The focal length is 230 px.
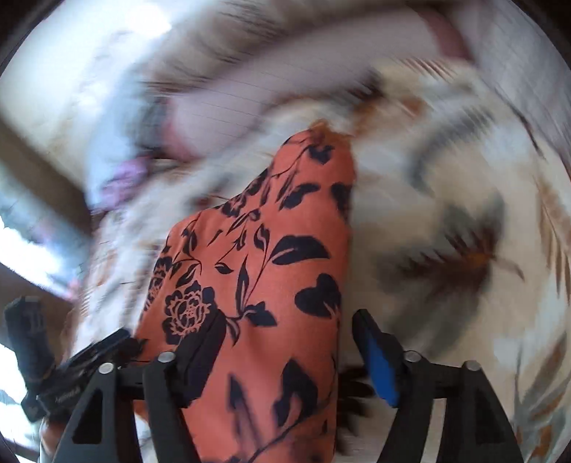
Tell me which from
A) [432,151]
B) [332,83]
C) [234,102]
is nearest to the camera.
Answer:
[432,151]

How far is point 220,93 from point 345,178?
42.1 cm

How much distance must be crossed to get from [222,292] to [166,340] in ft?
0.251

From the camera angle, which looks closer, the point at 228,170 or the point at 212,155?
the point at 228,170

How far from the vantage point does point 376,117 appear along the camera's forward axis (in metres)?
0.293

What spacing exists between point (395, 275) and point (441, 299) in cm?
4.5

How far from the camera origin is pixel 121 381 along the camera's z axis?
56 millimetres

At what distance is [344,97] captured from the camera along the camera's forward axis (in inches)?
12.98

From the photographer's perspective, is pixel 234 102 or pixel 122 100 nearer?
pixel 234 102

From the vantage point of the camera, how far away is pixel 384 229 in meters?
0.194

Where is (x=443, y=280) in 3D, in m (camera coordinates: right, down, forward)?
(0.128, 0.036, 0.146)

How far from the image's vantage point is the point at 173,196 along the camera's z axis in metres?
0.447

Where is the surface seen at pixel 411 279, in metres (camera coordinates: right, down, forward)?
(0.103, 0.037, 0.159)

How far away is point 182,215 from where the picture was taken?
379mm

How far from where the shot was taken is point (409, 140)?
0.240 m

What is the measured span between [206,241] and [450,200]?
9.49 inches

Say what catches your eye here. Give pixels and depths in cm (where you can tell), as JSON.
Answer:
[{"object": "blanket", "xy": [448, 304], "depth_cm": 13.4}, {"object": "garment", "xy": [268, 279]}]

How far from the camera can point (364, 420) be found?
111 mm
